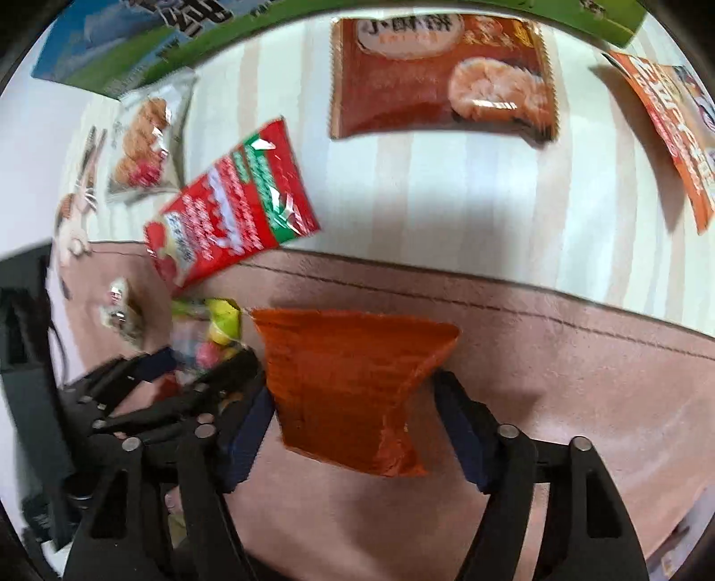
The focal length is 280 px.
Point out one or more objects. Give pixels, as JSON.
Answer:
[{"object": "orange snack packet", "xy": [349, 385]}, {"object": "brown pastry packet", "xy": [443, 72]}, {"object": "striped cloth", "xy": [447, 188]}]

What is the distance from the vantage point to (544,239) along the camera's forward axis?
8.6 cm

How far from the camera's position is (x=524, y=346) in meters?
0.101

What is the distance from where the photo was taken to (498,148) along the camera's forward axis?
0.080 meters

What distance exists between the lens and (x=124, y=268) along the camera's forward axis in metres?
0.208

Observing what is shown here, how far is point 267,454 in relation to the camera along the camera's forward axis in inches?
6.98

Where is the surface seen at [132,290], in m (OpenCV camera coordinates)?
(-0.227, -0.012, 0.207)

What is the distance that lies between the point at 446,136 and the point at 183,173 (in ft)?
0.516

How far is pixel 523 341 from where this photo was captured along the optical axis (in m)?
0.101

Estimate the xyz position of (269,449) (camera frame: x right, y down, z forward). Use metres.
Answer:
(-0.067, 0.109, 0.176)

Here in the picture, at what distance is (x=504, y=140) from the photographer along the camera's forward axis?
0.260 ft

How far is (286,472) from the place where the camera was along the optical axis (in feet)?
0.572
